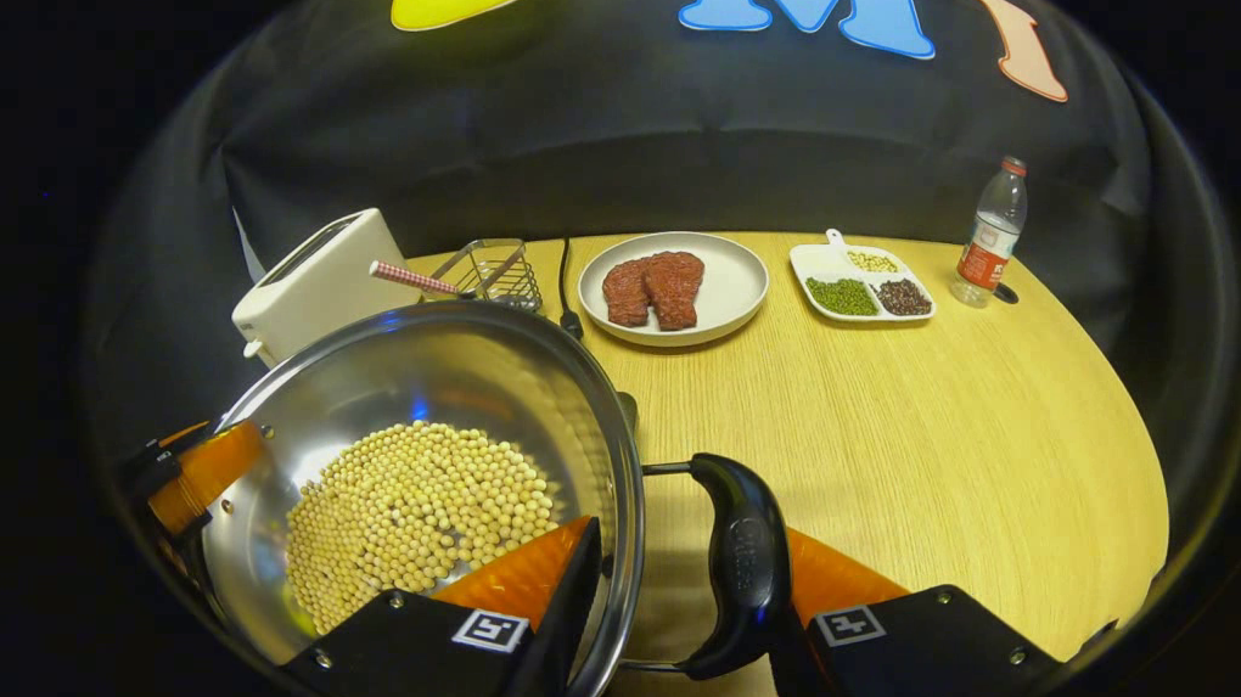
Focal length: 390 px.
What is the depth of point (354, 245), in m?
0.29
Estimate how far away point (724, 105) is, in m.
0.37
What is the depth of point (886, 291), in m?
0.37
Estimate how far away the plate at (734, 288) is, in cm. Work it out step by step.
True size ≈ 19.7 cm
Opposite edges: (578, 288), (767, 288)
Size in pixels = 767 − 578 = 189 px
Depth = focal length × true size / size in pixels = 390 × 19.7 / 189 = 40.7 cm
